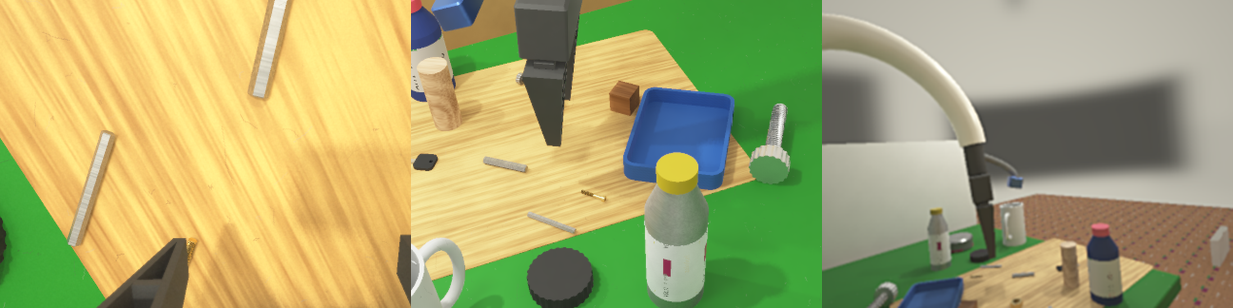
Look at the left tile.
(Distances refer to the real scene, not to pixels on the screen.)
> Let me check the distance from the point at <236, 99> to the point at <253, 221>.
About 5.3 cm, straight-line.
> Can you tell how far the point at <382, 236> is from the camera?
It's roughly 19.8 cm from the lens.
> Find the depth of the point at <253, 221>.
It's roughly 20.0 cm from the lens.
